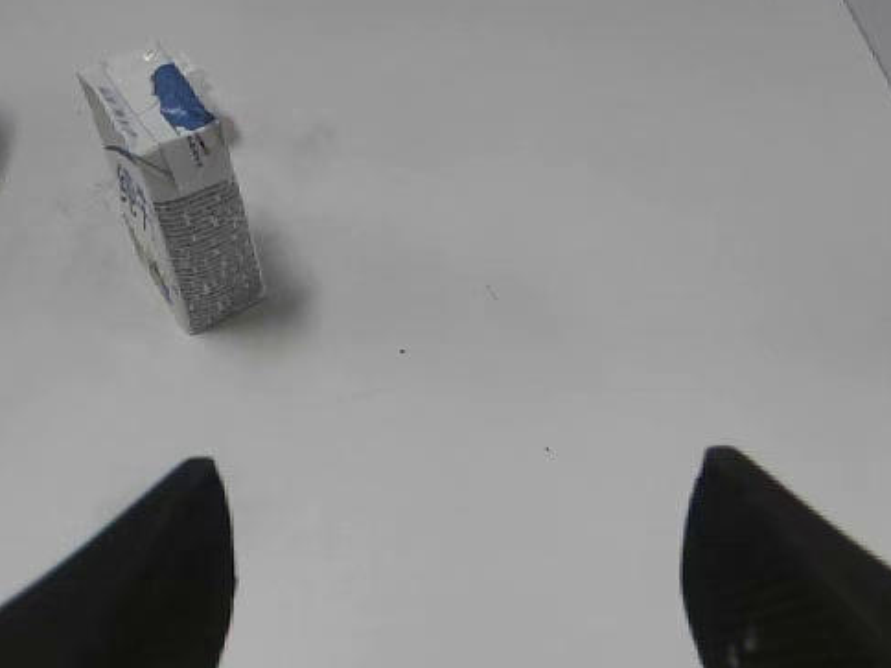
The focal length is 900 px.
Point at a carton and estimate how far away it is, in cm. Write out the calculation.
Position in the image: (175, 188)
Edge pixels: (136, 55), (221, 321)
Apparent size = sqrt((221 - 136)^2 + (321 - 55)^2) = 279 px
Real size: about 11.5 cm
Distance = focal length * real size / apparent size = 900 * 11.5 / 279 = 37.1 cm
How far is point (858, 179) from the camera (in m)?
0.472
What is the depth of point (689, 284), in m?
0.425
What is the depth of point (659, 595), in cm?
33.2
